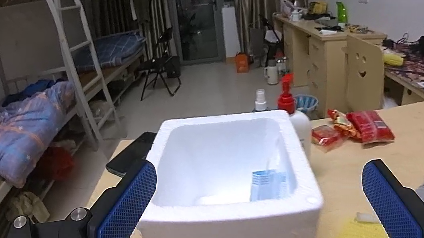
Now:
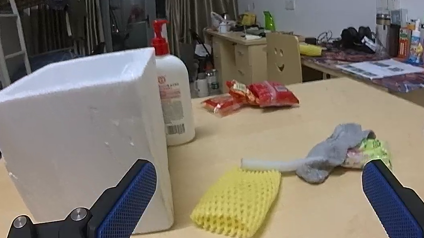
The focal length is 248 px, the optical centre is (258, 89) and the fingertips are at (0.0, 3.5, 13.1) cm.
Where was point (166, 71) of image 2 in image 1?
[294, 127]
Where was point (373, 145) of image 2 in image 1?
out of view
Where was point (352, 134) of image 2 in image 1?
out of view
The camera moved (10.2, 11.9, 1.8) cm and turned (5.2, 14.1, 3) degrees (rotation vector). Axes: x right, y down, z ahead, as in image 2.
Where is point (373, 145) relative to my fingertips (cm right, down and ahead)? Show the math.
Same point in image 1: out of view, so can't triangulate
Depth ≈ 31.5 cm
Right of the camera ≈ 16.2 cm
Down from the camera ≈ 7.8 cm
Offset = (right, down, depth) − fingertips = (16.2, 7.8, 31.5) − (0.0, 3.5, 13.1) = (16.2, 4.3, 18.4) cm
Between the fingers? no
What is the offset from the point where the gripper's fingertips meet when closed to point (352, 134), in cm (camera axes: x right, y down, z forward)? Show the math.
Same point in image 1: out of view, so can't triangulate
Depth ≈ 35.0 cm
Right of the camera ≈ 14.2 cm
Down from the camera ≈ 6.8 cm
Offset = (right, down, depth) − fingertips = (14.2, 6.8, 35.0) − (0.0, 3.5, 13.1) = (14.2, 3.3, 21.9) cm
Between the fingers? no
